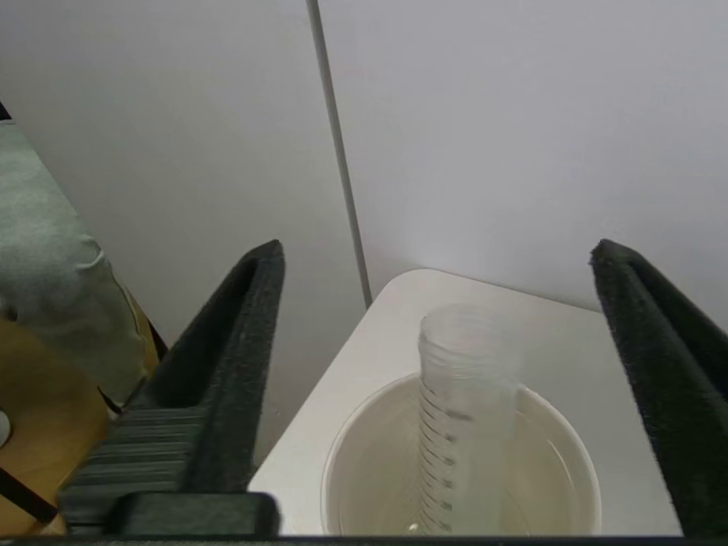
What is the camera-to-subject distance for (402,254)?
35.1 cm

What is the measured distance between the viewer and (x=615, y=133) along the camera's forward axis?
22.6 centimetres

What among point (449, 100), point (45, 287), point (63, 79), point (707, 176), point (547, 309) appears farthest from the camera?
point (45, 287)

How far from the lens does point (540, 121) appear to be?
24.0 centimetres

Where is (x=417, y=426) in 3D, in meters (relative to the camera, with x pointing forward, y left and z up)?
(0.181, -0.020, -0.056)

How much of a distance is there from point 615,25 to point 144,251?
1.796 feet

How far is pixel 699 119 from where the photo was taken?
20.4cm

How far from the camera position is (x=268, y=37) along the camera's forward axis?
0.958 feet

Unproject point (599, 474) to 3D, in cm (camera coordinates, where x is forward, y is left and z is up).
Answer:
(24.0, -11.8, -10.1)

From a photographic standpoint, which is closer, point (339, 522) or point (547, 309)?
point (339, 522)

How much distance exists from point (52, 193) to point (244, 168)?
0.580 m

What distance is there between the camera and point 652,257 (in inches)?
10.16

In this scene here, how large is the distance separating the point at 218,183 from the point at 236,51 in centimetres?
13.6

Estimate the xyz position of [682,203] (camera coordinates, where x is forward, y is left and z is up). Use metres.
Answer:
(0.232, -0.156, 0.034)

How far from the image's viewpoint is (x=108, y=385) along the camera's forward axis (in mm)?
1054

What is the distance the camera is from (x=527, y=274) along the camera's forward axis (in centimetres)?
30.9

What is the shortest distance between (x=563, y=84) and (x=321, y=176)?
17.8cm

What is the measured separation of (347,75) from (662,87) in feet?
0.528

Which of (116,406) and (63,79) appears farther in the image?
(116,406)

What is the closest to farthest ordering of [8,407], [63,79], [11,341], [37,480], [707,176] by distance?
[707,176], [63,79], [37,480], [8,407], [11,341]

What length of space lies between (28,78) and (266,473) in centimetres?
42.4

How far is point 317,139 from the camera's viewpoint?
328mm

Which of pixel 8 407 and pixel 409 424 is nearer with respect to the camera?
pixel 409 424
